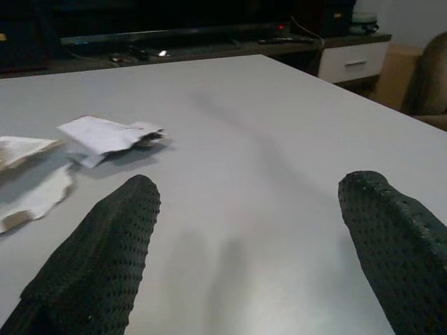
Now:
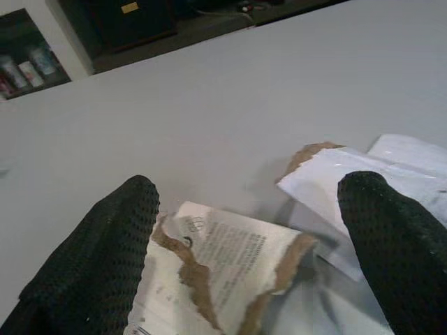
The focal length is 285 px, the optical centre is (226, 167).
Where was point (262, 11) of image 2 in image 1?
[129, 63]
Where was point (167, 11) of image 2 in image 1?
[39, 48]
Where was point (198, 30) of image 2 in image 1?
[69, 69]
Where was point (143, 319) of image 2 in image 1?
out of view
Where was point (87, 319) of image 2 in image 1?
on the gripper
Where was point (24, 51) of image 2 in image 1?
out of view
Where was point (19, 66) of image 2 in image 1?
out of view
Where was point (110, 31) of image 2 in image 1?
out of view
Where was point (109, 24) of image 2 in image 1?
out of view
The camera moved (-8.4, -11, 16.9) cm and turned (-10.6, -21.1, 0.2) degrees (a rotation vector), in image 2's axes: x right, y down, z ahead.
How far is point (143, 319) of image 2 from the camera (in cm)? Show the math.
Match in image 1: out of view, so can't triangulate
Depth by eye ≈ 12.1 cm
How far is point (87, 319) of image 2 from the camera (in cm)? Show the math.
Match in image 1: it moves with the camera, so can't triangulate
Depth by eye ≈ 5.8 cm
